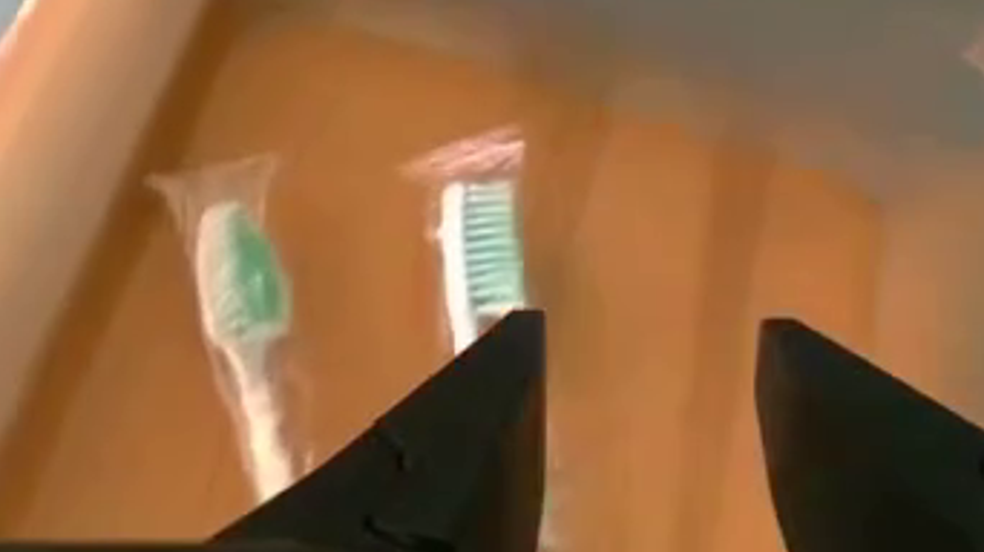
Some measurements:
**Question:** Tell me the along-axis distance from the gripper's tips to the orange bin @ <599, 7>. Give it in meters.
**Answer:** 0.122 m

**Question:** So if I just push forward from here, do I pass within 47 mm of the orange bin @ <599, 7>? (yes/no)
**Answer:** Yes

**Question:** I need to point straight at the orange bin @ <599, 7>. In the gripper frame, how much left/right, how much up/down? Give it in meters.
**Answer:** Left by 0.005 m, up by 0.026 m

